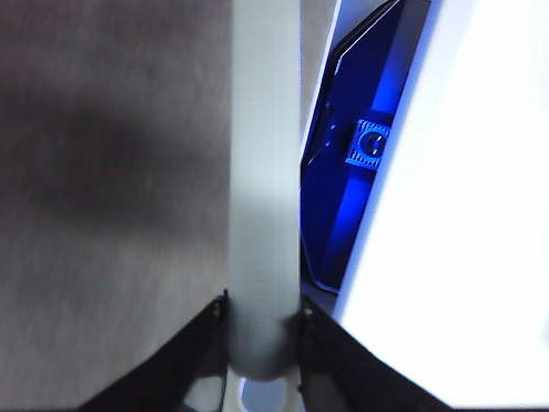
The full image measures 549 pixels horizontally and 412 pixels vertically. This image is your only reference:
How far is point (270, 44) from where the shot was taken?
0.12m

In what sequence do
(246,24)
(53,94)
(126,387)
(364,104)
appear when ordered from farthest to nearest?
(364,104) → (53,94) → (246,24) → (126,387)

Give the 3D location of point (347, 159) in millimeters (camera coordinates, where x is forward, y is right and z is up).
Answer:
(904, 131, 83)

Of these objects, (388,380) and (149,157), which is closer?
(388,380)

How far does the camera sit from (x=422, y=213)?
247 millimetres

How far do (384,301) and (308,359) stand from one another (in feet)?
0.49

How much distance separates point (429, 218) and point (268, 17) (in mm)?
161

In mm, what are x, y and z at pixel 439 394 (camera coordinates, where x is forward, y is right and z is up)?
(255, 83, -95)

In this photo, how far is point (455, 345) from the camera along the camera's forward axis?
25.3cm

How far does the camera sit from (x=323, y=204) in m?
0.95

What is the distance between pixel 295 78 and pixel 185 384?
69 mm

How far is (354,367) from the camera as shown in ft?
0.30

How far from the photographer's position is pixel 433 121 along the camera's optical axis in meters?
0.24

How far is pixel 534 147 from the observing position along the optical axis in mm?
245

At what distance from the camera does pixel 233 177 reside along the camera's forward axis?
0.12 meters

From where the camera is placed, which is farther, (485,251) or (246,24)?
(485,251)

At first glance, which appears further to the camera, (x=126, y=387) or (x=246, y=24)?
(x=246, y=24)

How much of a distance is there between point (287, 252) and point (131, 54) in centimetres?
16.2

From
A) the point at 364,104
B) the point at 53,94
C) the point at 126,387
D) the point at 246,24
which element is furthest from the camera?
the point at 364,104

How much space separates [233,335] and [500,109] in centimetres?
18.7

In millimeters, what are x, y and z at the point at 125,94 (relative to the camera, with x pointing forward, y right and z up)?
(238, -71, 53)

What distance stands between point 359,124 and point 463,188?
2.187 feet

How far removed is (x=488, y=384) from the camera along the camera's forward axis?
0.26 metres
